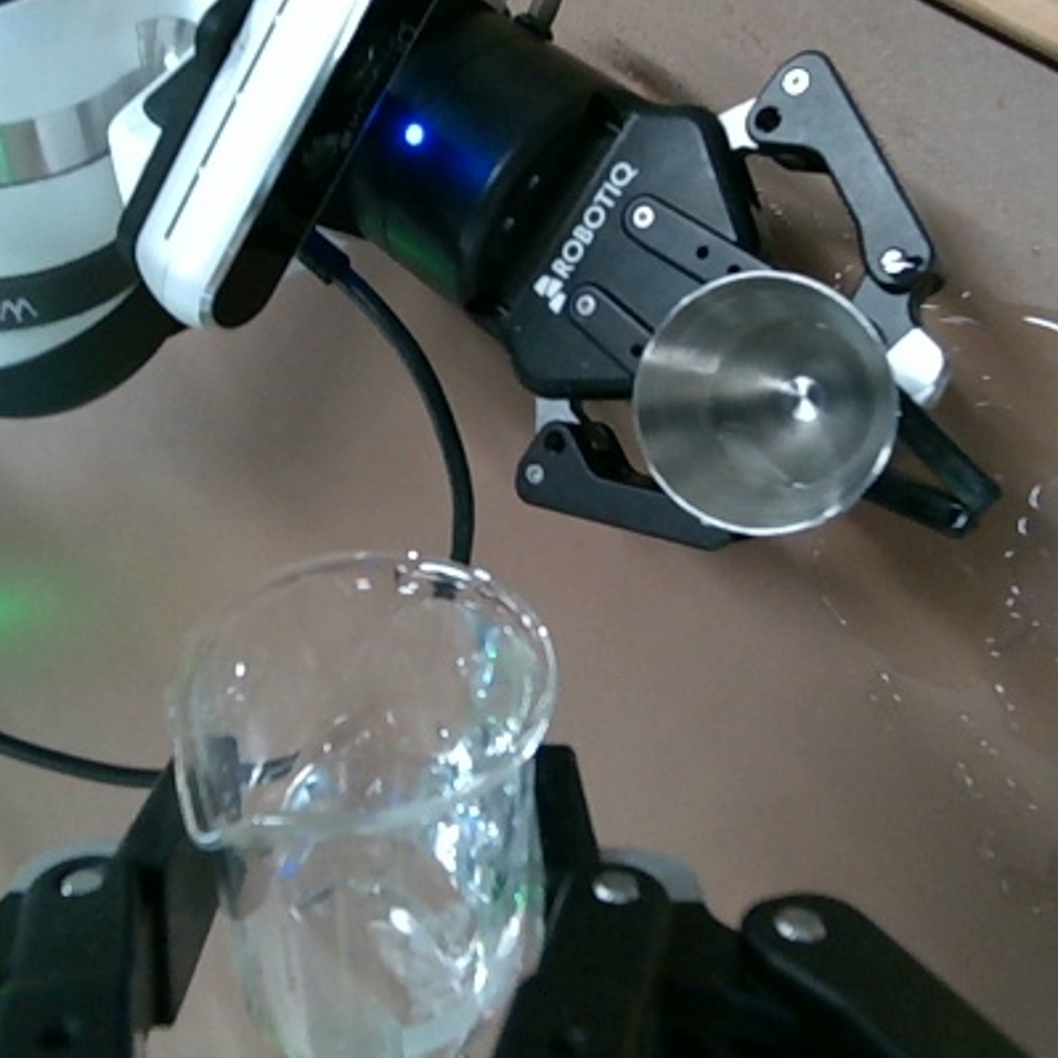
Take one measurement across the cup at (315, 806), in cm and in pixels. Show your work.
True span ≈ 4.8 cm
Opposite edges: (184, 806), (534, 806)
Apparent span = 534 - 184 = 350 px
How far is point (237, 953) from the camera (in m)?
0.155
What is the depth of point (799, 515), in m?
0.198
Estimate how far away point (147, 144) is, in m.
0.249
